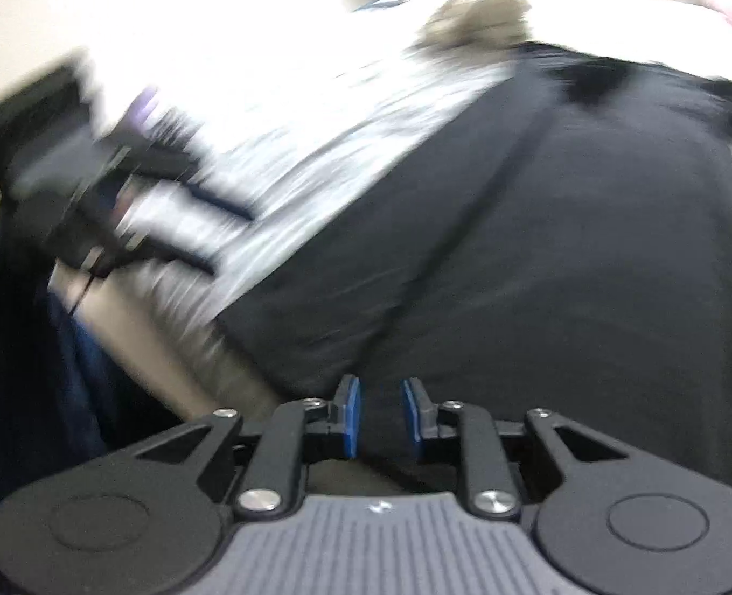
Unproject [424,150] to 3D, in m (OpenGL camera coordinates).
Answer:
(0.057, 0.145, -0.375)

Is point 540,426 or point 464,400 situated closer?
point 540,426

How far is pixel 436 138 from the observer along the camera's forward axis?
38.5cm

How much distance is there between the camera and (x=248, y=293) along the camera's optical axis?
0.990 feet

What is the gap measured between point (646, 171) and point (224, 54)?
6.460 feet

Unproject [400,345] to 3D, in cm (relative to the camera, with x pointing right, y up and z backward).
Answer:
(2.0, -2.8, -23.1)

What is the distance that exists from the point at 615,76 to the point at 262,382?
0.534 meters

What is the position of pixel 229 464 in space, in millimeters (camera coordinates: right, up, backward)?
(-29, -36, -77)

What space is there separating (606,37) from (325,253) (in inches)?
29.14

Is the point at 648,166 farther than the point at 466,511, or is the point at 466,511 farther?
the point at 648,166

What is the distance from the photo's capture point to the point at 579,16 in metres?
0.714

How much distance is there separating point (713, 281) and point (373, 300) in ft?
0.749

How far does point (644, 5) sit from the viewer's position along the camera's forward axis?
2.605 ft

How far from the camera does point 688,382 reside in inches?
6.05

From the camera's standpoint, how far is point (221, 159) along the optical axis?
0.538 metres

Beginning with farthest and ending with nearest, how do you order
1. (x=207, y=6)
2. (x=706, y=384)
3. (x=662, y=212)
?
1. (x=207, y=6)
2. (x=662, y=212)
3. (x=706, y=384)

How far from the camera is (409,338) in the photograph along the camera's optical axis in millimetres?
232

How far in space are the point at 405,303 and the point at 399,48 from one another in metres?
0.713

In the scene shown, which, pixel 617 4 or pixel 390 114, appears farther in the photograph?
pixel 617 4

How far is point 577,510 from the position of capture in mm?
50

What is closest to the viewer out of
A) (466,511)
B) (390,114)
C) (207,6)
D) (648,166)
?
(466,511)

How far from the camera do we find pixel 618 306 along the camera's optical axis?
0.200 meters

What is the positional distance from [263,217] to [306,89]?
1.388 feet
